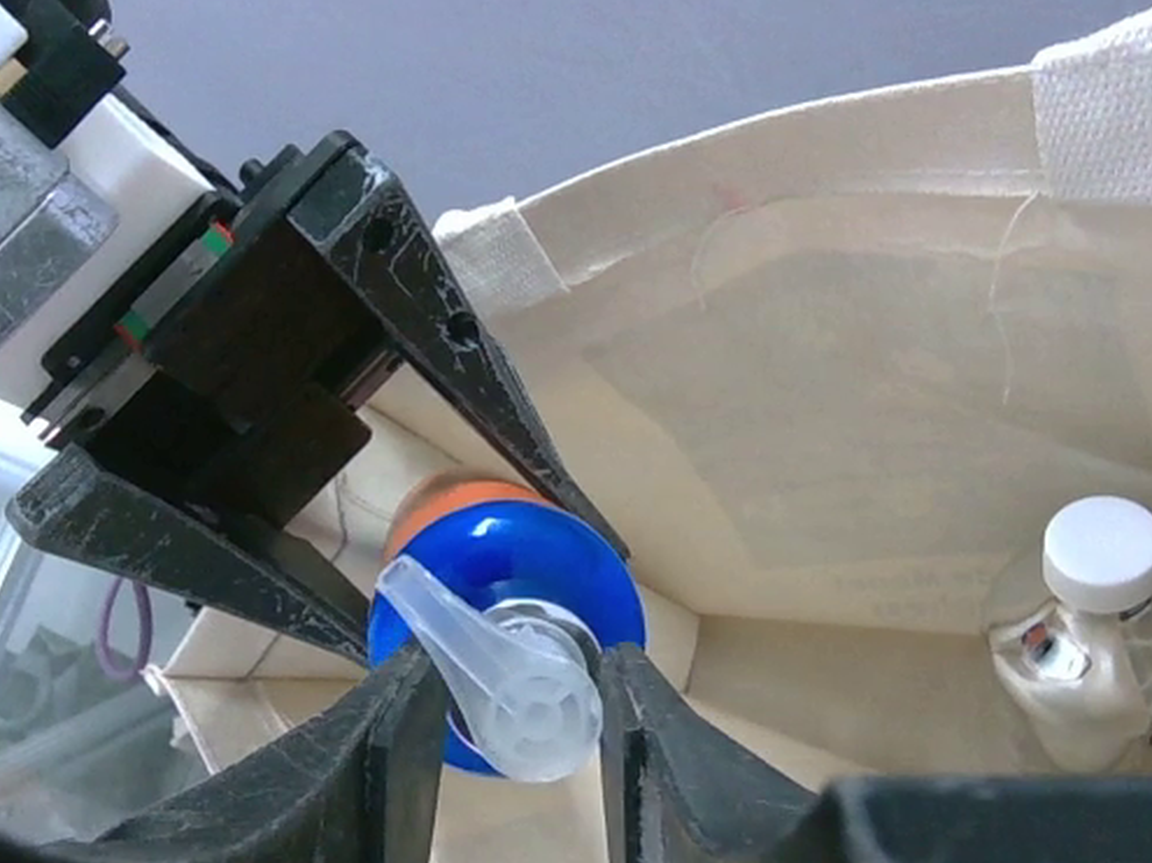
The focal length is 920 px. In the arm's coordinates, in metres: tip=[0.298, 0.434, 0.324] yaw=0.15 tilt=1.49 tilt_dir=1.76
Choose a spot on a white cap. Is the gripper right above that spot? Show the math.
White cap: pixel (1104, 543)
Spot straight below the gripper: (540, 645)
Gap right in the picture ≈ 0.110 m
Gap up in the picture ≈ 0.077 m
Picture right, in the arm's axes = (cos(yaw), sin(yaw)) = (cos(0.15), sin(0.15)) = (0.989, 0.149)
Picture up, in the arm's axes = (-sin(yaw), cos(yaw)) = (-0.149, 0.989)
Move = gap right · picture right + gap up · picture up = 0.110 · (0.989, 0.149) + 0.077 · (-0.149, 0.989) = (0.097, 0.093) m
New position = tip + move = (0.298, 0.434) + (0.097, 0.093) = (0.395, 0.527) m
Length of the move = √(0.097² + 0.093²) = 0.134 m
Lined up (within 0.02 m)? 0.134 ≥ 0.02, so no
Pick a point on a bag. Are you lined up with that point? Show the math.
Bag: pixel (834, 340)
Spot straight below the gripper: (540, 645)
Gap right in the picture ≈ 0.051 m
Gap up in the picture ≈ 0.152 m
Picture right, in the arm's axes = (cos(yaw), sin(yaw)) = (cos(0.15), sin(0.15)) = (0.989, 0.149)
Picture up, in the arm's axes = (-sin(yaw), cos(yaw)) = (-0.149, 0.989)
Move = gap right · picture right + gap up · picture up = 0.051 · (0.989, 0.149) + 0.152 · (-0.149, 0.989) = (0.028, 0.158) m
New position = tip + move = (0.298, 0.434) + (0.028, 0.158) = (0.326, 0.592) m
Length of the move = √(0.028² + 0.158²) = 0.160 m
Lined up (within 0.02 m)? 0.160 ≥ 0.02, so no
